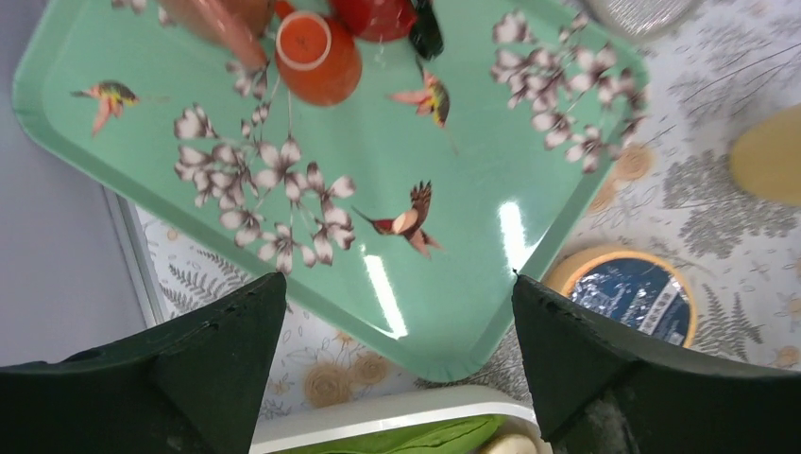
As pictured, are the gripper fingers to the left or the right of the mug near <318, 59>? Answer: Right
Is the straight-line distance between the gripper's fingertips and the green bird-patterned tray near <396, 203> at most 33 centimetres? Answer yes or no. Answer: Yes
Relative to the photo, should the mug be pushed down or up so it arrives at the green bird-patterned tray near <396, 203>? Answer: Down
